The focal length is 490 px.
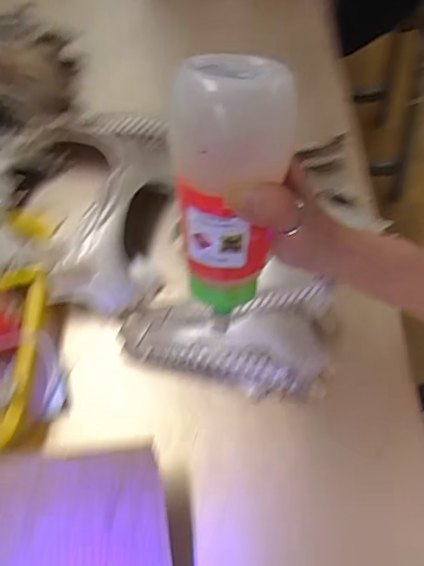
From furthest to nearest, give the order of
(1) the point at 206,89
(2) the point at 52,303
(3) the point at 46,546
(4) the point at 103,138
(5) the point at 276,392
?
(4) the point at 103,138, (2) the point at 52,303, (5) the point at 276,392, (3) the point at 46,546, (1) the point at 206,89

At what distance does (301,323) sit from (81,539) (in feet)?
0.872

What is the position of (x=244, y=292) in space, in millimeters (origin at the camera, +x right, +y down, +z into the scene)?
(20, 8, 302)

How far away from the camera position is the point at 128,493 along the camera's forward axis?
35.2cm

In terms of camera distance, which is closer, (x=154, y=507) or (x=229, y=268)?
(x=229, y=268)

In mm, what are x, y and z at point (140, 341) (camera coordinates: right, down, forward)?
(-70, 61, 477)

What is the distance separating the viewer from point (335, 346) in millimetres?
454

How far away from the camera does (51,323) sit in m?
0.493

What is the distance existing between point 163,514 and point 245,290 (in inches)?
7.38

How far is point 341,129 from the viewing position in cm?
156.0

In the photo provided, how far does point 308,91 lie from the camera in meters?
1.292

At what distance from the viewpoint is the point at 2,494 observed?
0.341 meters

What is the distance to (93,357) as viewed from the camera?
491mm

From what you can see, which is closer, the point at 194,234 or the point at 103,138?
the point at 194,234

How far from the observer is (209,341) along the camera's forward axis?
45.2 centimetres

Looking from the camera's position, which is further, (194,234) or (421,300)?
(421,300)

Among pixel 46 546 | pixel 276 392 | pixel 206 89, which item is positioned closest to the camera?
pixel 206 89

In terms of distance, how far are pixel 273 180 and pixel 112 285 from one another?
279 mm

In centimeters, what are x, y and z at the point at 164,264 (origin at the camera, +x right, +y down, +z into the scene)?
(-4.9, -1.5, 52.5)

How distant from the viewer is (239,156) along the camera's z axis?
0.255 meters

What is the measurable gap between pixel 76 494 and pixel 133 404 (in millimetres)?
121

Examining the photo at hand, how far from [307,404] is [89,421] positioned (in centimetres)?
20.8
